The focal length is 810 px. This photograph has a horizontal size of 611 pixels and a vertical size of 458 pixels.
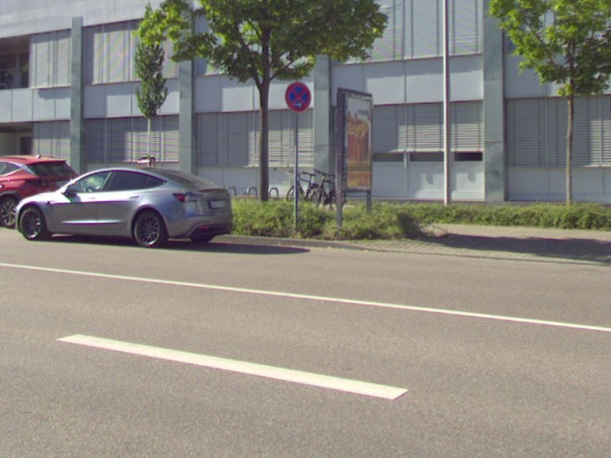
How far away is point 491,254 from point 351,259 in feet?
7.99

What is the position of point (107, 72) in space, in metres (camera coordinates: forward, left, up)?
(29.71, 7.50, 5.73)

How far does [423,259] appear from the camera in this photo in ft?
44.6

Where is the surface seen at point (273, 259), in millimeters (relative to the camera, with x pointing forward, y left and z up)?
(13240, 530, -466)

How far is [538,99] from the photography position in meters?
22.3

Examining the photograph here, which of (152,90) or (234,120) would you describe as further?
(234,120)

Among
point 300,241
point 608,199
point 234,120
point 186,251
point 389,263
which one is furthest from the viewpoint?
point 234,120

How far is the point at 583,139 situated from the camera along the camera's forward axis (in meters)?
21.9

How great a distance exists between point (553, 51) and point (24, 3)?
22163mm

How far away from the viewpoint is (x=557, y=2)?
17.9m

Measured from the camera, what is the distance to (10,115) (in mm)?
32514

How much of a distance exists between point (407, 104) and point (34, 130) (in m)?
19.5

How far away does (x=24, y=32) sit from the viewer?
104 ft

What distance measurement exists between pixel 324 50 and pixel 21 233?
7.05 meters

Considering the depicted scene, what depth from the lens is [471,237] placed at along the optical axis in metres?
16.1

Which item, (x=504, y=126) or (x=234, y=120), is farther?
(x=234, y=120)

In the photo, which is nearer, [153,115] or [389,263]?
[389,263]

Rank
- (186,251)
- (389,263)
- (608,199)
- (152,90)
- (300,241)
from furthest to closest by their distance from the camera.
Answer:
(152,90) > (608,199) > (300,241) > (186,251) > (389,263)

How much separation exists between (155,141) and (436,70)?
10.9 metres

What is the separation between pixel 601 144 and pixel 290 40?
10.8m

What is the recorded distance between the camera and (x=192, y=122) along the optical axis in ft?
91.3

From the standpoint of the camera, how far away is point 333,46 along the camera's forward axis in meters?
17.6

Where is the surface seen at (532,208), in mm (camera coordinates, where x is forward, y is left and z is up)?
(22315, -6035, 586)
